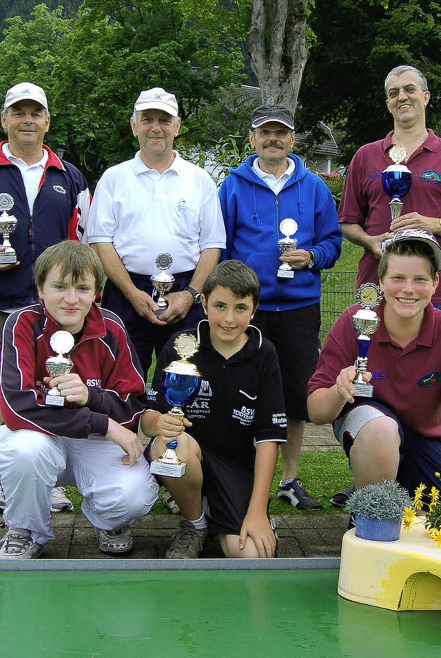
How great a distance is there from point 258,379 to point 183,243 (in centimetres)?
99

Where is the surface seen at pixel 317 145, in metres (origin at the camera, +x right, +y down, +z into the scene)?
(3.61, -6.84, 29.72)

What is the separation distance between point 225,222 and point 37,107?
120cm

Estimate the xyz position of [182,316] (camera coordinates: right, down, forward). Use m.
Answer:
(-0.20, -0.06, 4.16)

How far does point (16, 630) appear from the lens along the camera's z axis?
256 centimetres

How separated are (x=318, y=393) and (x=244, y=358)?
0.41 meters

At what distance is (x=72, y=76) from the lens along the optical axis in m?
29.2

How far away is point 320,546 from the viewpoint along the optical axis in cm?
384

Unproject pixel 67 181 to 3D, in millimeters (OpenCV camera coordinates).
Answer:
(-830, -802, 4336)

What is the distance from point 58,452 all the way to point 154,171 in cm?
167

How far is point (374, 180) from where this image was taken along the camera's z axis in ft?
14.5

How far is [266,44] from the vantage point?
14.4 meters

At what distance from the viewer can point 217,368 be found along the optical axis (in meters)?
3.61

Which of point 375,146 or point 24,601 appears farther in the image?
point 375,146

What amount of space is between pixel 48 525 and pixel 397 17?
78.6ft

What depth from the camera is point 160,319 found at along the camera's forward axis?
412cm

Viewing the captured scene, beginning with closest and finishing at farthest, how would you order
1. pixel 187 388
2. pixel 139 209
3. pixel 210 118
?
pixel 187 388 → pixel 139 209 → pixel 210 118

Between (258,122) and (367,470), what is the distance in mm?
2135

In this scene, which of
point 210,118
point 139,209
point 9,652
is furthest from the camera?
point 210,118

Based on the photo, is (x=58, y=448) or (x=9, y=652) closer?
(x=9, y=652)

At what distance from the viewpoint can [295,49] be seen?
1435cm

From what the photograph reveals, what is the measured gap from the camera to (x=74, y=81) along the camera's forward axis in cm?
2936

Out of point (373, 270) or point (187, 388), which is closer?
point (187, 388)
